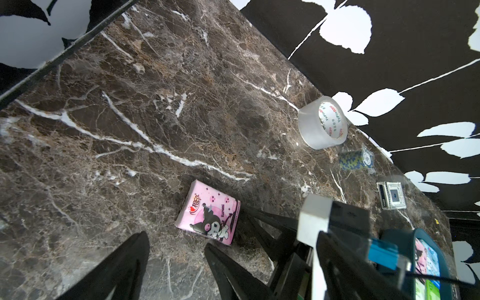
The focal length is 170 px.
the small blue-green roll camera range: 36.5 cm.
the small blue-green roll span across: 3.8 cm.
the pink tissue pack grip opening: 7.0 cm.
